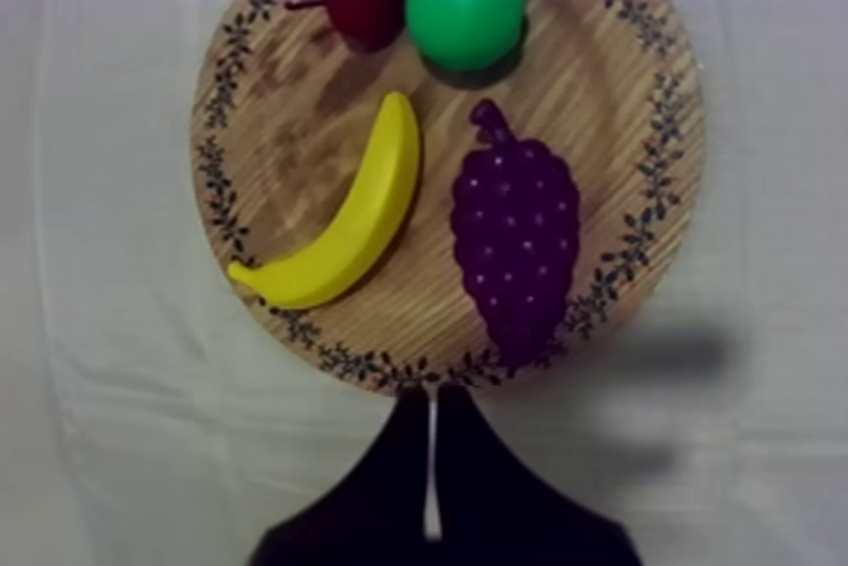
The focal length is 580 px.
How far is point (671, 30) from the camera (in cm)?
27.9
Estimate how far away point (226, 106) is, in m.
0.373
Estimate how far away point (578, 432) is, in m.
0.340
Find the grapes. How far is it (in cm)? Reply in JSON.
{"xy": [516, 241], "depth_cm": 28.3}
